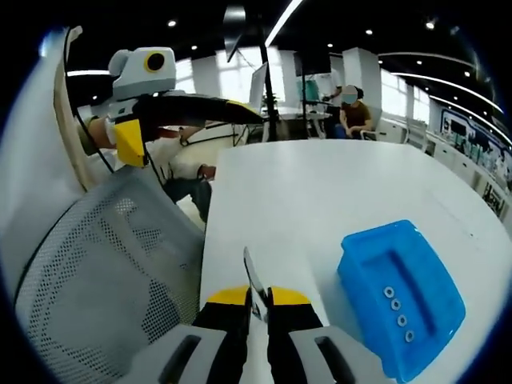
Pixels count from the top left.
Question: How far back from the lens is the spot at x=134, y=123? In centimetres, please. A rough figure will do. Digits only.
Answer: 9

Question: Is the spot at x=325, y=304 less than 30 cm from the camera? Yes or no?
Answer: yes

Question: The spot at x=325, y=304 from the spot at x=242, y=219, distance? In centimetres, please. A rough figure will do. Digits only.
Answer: 18

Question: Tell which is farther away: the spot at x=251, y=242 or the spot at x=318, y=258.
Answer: spot at x=251, y=242

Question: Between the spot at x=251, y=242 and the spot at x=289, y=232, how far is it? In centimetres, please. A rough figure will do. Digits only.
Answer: 6

